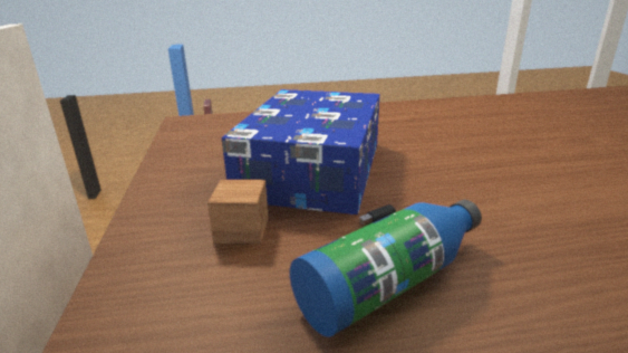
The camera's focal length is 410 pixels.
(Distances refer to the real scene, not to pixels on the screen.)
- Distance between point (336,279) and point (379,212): 17.4 centimetres
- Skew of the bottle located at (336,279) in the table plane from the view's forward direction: 55 degrees
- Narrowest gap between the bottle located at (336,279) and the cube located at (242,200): 8.9 centimetres
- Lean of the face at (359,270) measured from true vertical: 49 degrees
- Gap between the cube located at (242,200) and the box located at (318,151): 2.8 centimetres
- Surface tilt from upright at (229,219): 0 degrees
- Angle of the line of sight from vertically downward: 64 degrees
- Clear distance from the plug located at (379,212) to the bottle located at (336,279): 4.7 centimetres
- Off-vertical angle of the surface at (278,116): 90 degrees
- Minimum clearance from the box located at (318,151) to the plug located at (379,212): 1.2 centimetres
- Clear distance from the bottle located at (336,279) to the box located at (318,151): 7.1 centimetres
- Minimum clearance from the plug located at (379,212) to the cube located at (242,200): 10.2 centimetres
